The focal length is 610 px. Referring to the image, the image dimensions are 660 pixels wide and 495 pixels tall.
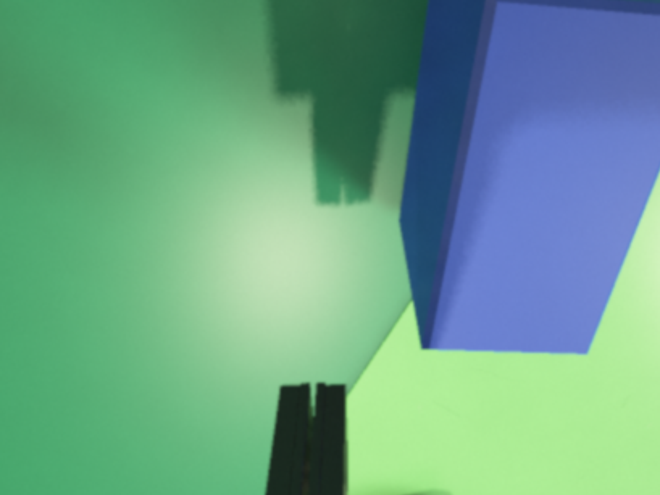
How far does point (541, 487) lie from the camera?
0.722 ft

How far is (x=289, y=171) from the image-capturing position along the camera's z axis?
0.149 m

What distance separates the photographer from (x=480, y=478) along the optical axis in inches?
8.52

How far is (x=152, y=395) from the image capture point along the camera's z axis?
19.3 centimetres

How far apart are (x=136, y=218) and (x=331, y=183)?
0.164 feet

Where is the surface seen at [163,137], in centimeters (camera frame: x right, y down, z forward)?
(-3.8, -2.5, 14.4)

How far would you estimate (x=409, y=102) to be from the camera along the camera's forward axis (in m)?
0.138

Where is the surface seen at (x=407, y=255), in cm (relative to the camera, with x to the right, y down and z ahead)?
(1.8, 0.2, 13.7)

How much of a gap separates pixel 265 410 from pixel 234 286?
5.1 cm

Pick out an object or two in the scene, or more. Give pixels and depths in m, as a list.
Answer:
- block (538, 139): 0.089 m

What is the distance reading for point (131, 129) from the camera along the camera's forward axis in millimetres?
143

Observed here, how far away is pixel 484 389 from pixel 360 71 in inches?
4.31

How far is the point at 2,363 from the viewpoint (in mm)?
185

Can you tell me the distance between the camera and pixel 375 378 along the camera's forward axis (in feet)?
0.615
